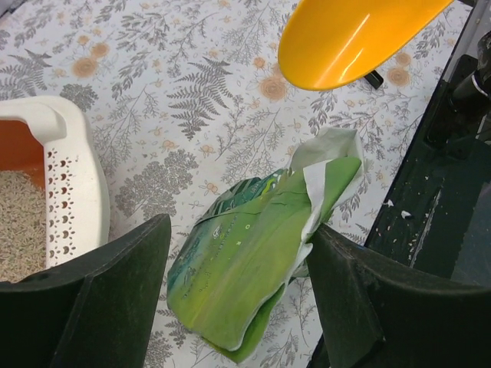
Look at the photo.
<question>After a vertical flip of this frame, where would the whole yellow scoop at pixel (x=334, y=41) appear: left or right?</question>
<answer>Right</answer>
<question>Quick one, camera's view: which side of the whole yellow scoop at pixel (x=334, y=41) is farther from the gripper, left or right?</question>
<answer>Right</answer>
